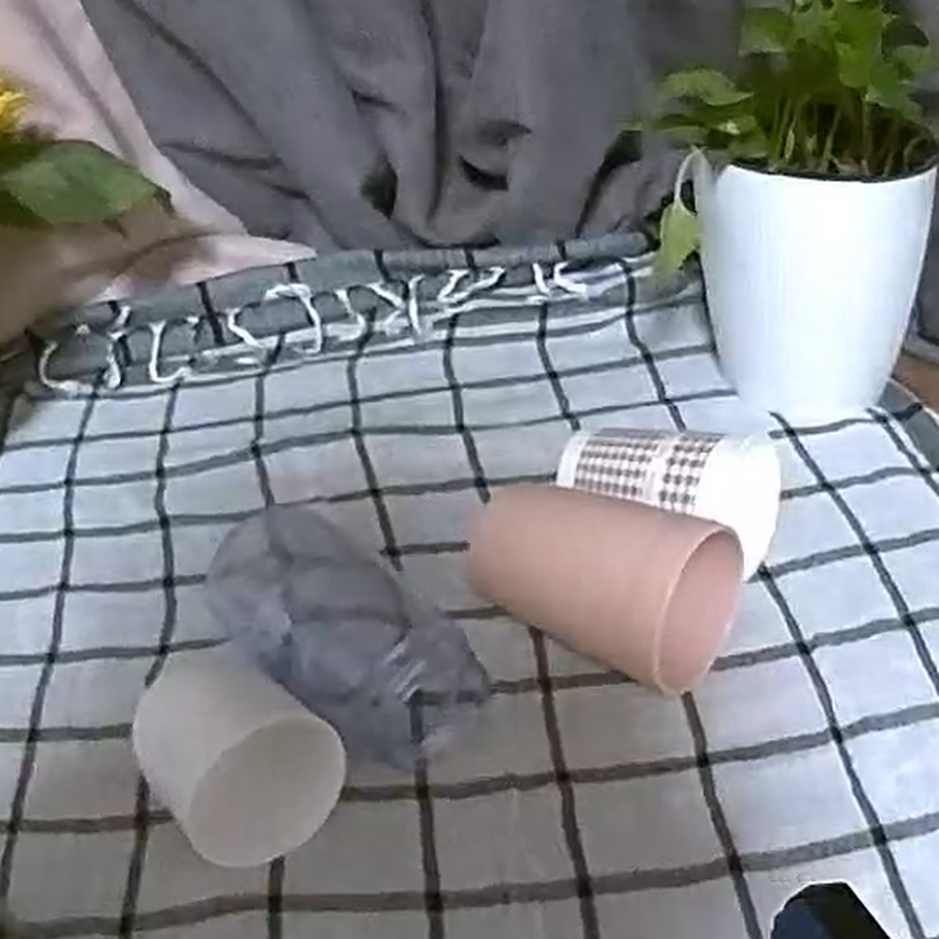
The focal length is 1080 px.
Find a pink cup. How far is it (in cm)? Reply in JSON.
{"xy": [636, 586], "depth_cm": 41.4}
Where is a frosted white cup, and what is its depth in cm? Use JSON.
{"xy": [230, 751], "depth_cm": 37.7}
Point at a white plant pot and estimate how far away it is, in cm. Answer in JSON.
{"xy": [810, 270], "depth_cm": 50.8}
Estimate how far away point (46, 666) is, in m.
0.52
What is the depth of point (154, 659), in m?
0.51
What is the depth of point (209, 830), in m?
0.39
